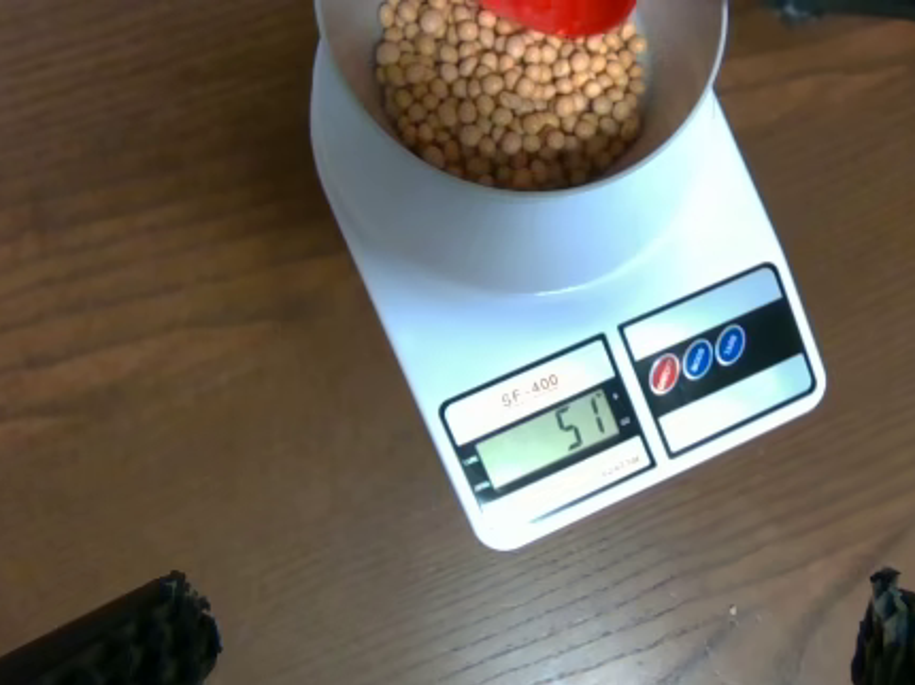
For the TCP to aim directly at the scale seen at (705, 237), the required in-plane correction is 2.5 inches to the right and 0.3 inches up.
